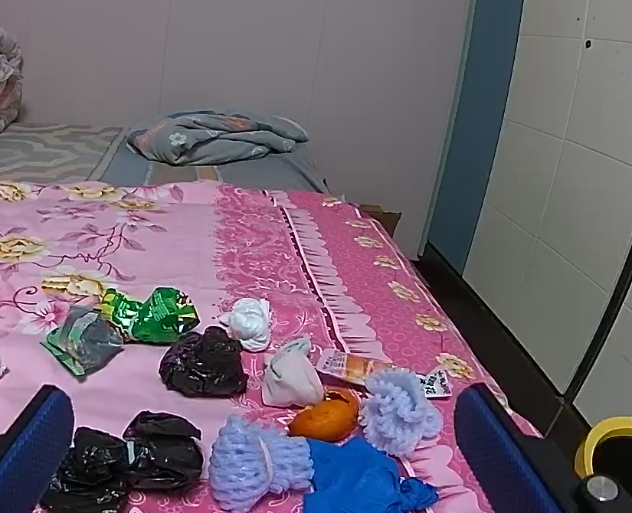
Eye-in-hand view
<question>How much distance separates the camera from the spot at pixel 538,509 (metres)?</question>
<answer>0.07</answer>
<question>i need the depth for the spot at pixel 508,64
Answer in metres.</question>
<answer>1.50</answer>
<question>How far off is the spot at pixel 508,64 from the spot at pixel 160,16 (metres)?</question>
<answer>1.31</answer>
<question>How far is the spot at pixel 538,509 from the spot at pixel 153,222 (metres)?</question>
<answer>0.74</answer>
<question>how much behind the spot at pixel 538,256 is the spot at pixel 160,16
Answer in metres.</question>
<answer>0.24</answer>
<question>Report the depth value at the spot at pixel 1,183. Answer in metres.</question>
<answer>0.77</answer>
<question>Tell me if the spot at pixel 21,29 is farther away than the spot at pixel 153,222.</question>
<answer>Yes.</answer>
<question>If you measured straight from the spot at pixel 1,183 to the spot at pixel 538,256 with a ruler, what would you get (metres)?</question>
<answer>1.43</answer>
